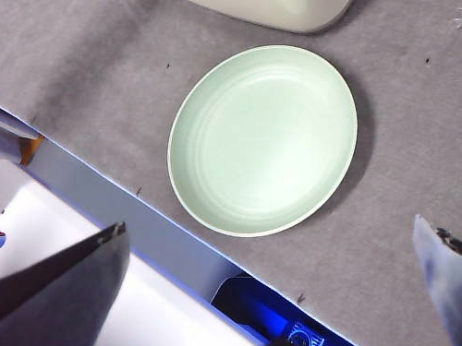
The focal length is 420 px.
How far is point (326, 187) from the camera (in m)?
0.368
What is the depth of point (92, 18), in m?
0.587
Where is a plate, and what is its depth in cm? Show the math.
Location: (263, 134)
Edge pixels: (189, 213), (334, 68)
Size in the image = sqrt((334 - 189)^2 + (213 - 68)^2) = 205 px
Physical size ≈ 19.7 cm
Depth = focal length * physical size / size in the image = 420 * 19.7 / 205 = 40.4 cm
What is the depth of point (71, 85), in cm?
55.8
